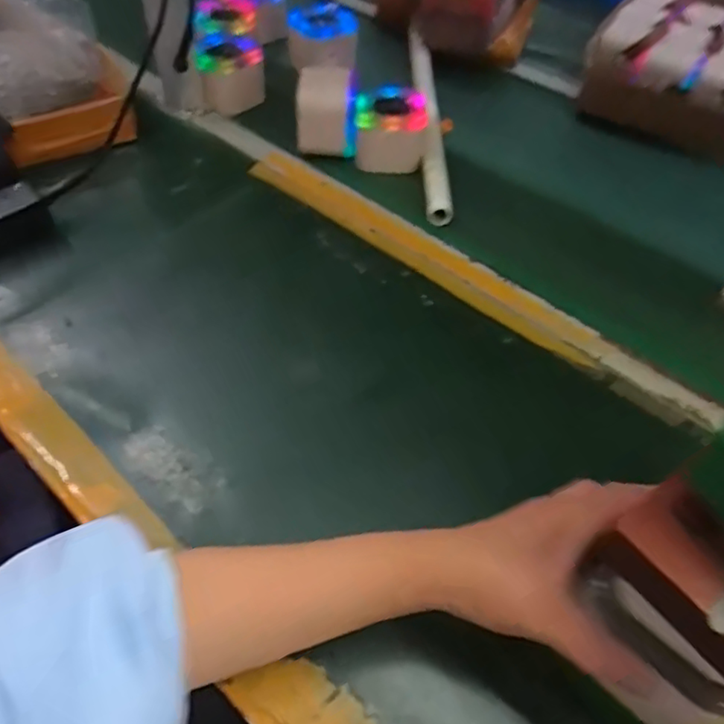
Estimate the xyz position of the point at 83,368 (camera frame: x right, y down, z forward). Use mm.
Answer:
(-249, 6, 523)

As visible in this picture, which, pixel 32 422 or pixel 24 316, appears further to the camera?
pixel 24 316

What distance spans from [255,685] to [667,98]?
0.845 m

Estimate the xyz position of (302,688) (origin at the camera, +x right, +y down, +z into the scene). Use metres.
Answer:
(-0.037, 0.207, 0.370)

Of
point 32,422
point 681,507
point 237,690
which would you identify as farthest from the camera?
point 32,422

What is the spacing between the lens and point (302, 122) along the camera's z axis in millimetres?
705

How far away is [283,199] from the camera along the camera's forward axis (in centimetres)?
67.2

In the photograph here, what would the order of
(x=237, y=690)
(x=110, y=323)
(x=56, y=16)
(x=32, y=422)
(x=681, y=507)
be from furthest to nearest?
(x=56, y=16) → (x=110, y=323) → (x=32, y=422) → (x=237, y=690) → (x=681, y=507)

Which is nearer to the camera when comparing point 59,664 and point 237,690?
point 59,664

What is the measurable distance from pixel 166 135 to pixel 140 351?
36.2 cm

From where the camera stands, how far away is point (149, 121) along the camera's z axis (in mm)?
756

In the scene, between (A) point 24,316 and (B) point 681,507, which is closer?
(B) point 681,507

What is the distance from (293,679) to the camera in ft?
1.226

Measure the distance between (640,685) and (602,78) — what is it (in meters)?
0.795

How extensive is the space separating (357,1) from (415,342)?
81.8 centimetres

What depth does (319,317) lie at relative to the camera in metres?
0.581

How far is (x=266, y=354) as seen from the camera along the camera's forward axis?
21.81 inches

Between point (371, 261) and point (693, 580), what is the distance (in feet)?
1.469

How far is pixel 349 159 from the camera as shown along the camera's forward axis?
753 mm

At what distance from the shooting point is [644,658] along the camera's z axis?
0.952 ft

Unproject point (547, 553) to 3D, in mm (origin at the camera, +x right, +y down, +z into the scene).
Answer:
(101, 104, 318)

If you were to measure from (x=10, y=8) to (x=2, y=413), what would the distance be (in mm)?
501

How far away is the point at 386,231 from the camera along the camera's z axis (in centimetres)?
64.5
